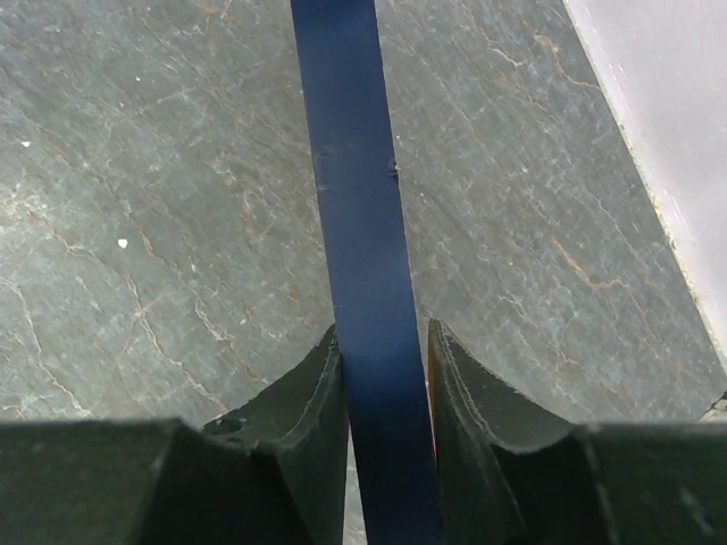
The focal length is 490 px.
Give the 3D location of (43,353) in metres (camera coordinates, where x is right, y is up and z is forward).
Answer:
(-0.233, -0.059, 0.373)

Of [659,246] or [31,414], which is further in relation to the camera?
[659,246]

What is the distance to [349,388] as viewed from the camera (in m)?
0.12

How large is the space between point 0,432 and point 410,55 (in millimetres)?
523

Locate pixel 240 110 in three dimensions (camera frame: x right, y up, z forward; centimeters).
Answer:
(-10.7, 14.2, 43.7)

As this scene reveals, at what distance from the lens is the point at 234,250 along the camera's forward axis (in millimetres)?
423

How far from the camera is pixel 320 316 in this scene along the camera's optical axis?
44.0 centimetres

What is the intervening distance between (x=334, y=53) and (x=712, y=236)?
62.8cm

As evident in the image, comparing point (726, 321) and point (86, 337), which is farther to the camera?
point (726, 321)

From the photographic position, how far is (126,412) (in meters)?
0.39

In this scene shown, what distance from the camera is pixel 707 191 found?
0.55 meters

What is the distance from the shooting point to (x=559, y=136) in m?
0.55

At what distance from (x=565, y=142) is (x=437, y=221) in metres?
0.20

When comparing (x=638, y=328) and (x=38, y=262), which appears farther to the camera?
(x=638, y=328)

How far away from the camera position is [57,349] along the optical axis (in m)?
0.38

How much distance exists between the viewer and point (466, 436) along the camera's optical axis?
7.2 centimetres

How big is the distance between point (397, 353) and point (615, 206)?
545 mm

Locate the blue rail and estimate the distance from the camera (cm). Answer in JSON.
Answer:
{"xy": [356, 204], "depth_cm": 11.5}
